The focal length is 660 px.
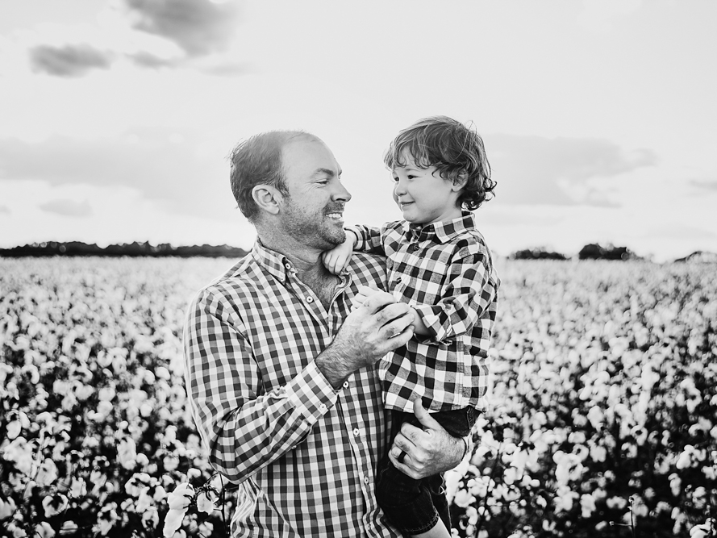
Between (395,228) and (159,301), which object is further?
(159,301)

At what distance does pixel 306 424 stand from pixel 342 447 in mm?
314

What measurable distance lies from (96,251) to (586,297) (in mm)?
22217

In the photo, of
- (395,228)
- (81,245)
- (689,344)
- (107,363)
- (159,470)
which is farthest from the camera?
(81,245)

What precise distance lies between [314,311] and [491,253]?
0.78 meters

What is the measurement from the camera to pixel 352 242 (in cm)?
297

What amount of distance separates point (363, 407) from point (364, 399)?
1.4 inches

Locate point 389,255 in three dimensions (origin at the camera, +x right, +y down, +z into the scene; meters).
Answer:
(0.14, -0.06, 2.98)

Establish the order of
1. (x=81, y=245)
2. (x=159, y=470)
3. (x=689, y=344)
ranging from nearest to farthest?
(x=159, y=470)
(x=689, y=344)
(x=81, y=245)

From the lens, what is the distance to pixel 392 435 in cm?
255

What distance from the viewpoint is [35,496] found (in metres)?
4.13

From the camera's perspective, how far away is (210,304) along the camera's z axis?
2422 millimetres

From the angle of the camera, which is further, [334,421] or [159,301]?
[159,301]

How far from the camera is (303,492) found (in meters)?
2.32

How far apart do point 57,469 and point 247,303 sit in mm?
2761

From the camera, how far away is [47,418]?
4416 mm

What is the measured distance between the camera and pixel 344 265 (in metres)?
2.80

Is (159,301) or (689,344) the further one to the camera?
(159,301)

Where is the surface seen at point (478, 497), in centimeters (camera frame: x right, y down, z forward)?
(86, 164, 476)

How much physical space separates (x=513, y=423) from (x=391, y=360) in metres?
3.06

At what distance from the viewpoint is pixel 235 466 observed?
2.15 m

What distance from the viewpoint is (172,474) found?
4.96m

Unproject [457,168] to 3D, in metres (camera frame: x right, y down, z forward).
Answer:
(0.43, -0.44, 2.89)
